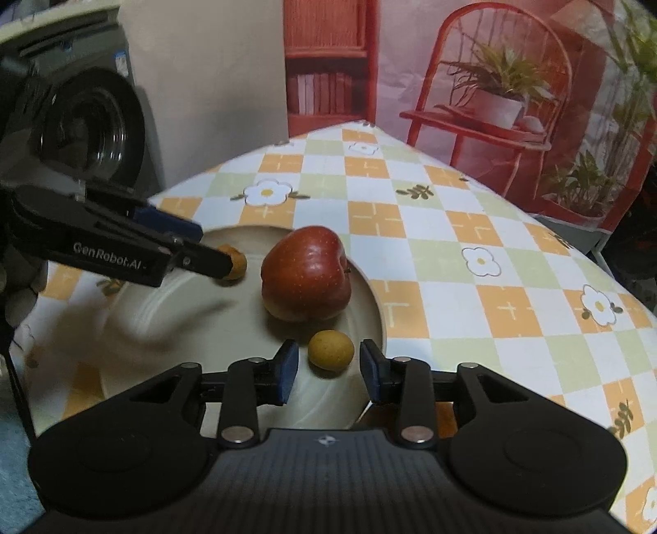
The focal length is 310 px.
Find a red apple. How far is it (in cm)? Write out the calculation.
Location: (306, 275)
Endpoints: (300, 228), (309, 322)
Size in the image = sqrt((309 - 300)^2 + (322 - 228)^2) = 94 px
True size: about 5.8 cm
Depth = focal length * true size / size in the image = 310 * 5.8 / 94 = 19.1 cm
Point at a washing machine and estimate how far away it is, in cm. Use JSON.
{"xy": [82, 123], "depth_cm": 69.6}
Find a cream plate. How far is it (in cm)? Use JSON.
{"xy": [361, 308], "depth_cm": 20.3}
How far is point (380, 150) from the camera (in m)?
0.418
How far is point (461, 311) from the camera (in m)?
0.226
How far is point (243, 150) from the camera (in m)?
1.063
